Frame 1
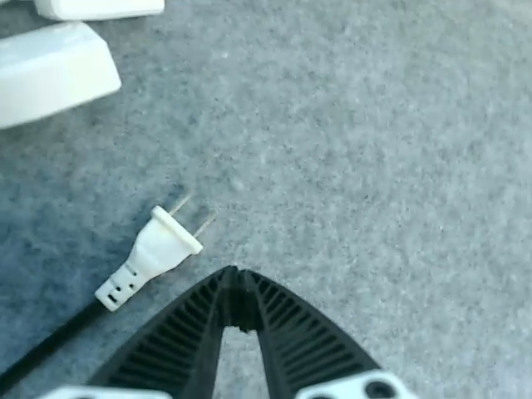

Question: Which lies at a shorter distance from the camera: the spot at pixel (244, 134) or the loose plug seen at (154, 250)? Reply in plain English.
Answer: The loose plug seen at (154, 250) is closer to the camera.

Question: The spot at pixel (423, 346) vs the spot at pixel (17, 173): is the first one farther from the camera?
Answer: Yes.

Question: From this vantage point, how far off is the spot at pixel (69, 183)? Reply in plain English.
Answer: The camera is 0.163 metres from the spot at pixel (69, 183).

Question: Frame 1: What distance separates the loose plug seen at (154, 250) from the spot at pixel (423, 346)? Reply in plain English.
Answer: approx 0.147 metres

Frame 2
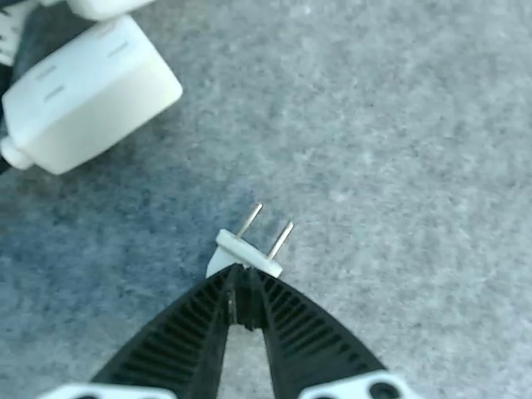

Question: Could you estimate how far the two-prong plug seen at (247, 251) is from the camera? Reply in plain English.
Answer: 0.130 metres.

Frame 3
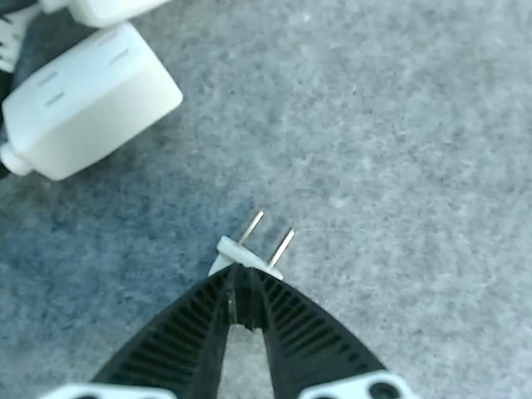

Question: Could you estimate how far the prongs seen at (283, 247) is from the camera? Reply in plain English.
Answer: I'd say 0.136 metres.

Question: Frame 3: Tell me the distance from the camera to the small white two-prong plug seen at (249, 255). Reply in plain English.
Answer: 0.133 metres.

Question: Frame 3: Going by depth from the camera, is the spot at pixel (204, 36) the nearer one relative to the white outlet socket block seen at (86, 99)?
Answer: No.

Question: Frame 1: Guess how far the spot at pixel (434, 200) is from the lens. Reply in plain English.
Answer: The depth is 0.220 metres.

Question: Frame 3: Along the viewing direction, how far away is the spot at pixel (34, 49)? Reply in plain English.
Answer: 0.133 metres, roughly.

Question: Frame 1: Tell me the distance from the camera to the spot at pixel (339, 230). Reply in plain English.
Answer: I'd estimate 0.196 metres.

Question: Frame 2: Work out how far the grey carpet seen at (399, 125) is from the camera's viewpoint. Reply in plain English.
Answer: The grey carpet seen at (399, 125) sits about 0.142 metres away.

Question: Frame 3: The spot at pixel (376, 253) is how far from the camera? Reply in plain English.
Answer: 0.138 metres from the camera.

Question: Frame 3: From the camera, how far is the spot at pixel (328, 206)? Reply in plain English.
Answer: It's 0.138 metres away.

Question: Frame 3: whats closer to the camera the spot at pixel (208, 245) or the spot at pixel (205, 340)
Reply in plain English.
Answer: Looks like the spot at pixel (205, 340).

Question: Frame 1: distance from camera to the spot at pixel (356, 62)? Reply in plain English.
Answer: About 0.221 metres.

